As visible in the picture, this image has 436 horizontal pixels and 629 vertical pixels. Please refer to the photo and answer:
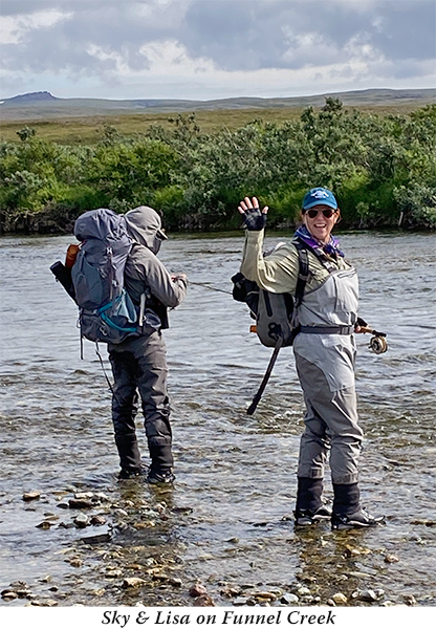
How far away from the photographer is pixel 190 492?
25.4 feet

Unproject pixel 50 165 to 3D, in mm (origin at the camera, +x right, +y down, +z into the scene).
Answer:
(-10294, -9197, 64125)

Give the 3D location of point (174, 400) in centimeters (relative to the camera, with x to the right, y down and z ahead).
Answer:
(-47, 93, 1124)

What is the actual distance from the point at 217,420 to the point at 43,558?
4.07 meters

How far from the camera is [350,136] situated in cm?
4741

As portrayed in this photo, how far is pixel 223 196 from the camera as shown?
160ft

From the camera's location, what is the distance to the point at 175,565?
616 centimetres

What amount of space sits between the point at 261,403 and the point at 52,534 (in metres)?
4.51

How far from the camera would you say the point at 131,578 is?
5895mm

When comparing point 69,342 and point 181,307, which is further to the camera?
point 181,307

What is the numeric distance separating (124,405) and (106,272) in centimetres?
123

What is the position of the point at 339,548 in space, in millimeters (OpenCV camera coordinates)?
(738, 1429, 6352)

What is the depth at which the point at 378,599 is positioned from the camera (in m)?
5.52

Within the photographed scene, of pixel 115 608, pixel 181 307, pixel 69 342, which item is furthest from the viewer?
pixel 181 307

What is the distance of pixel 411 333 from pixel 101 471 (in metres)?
8.07

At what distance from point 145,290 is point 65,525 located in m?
1.77

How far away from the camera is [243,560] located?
6.24m

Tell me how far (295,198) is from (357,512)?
38400mm

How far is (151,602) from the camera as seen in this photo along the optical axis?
5.54 m

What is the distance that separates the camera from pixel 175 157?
57.9 metres

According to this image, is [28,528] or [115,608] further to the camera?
[28,528]

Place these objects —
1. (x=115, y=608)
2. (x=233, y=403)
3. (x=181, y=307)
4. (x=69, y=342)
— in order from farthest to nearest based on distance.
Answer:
1. (x=181, y=307)
2. (x=69, y=342)
3. (x=233, y=403)
4. (x=115, y=608)

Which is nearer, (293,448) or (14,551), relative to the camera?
(14,551)
